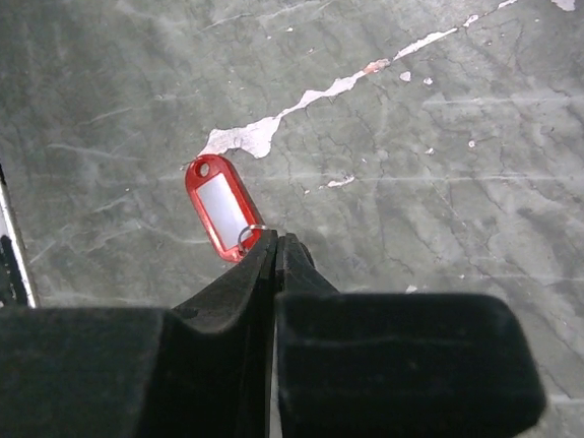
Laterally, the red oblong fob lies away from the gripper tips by 2.6 cm left.
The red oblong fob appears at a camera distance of 16.5 cm.
